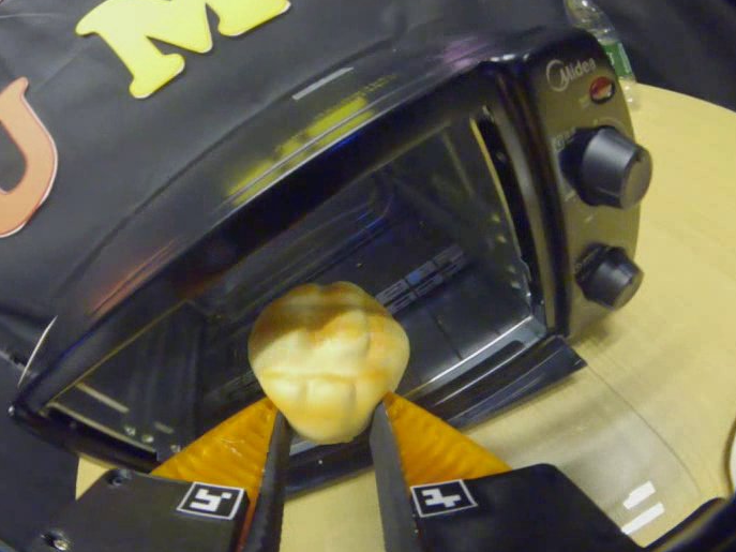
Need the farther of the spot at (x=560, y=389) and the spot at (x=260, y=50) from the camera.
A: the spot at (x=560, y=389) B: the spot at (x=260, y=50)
B

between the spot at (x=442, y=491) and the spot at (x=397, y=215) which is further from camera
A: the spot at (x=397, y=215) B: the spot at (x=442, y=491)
A

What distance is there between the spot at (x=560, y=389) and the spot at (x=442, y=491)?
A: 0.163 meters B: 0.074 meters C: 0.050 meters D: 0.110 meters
A

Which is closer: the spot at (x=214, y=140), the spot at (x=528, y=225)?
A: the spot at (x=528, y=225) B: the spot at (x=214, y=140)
A

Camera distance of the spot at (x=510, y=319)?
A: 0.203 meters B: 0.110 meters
A

